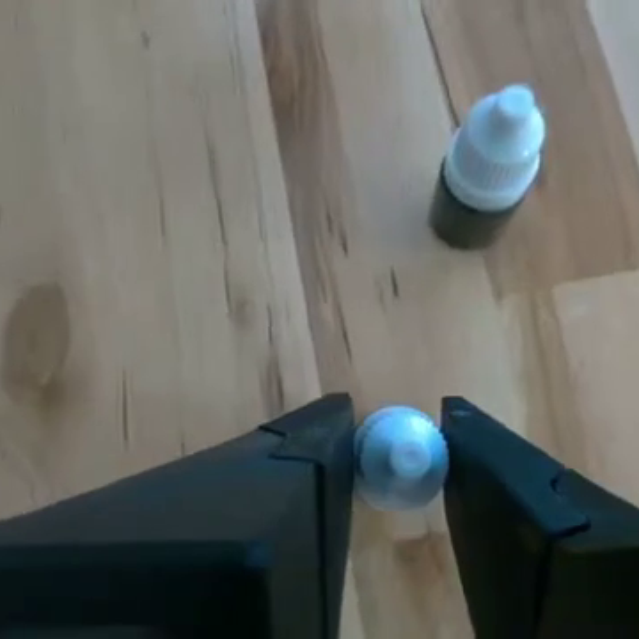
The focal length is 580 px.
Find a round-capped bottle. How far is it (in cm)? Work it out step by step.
Location: (400, 449)
Edge pixels: (401, 405), (401, 510)
Size in the image = 510 − 405 = 105 px
Physical size ≈ 1.7 cm
Depth = focal length × physical size / size in the image = 580 × 1.7 / 105 = 9.4 cm
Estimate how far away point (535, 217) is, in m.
0.138
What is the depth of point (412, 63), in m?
0.147
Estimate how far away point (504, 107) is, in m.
0.094
